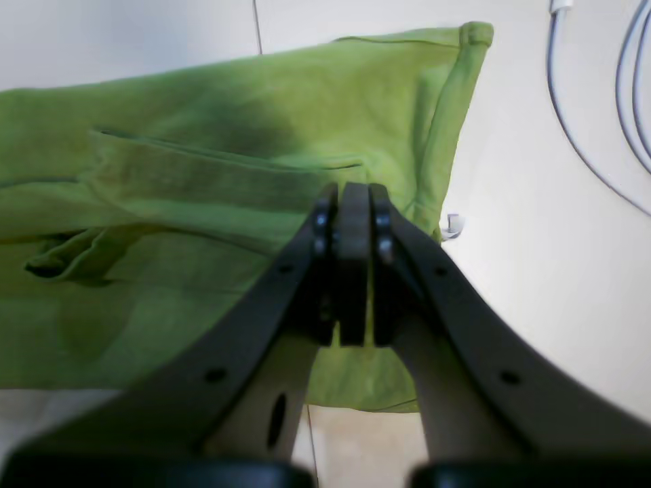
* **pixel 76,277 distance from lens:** 0.188 meters.
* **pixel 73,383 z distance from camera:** 0.193 meters.
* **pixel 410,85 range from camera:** 0.178 meters.
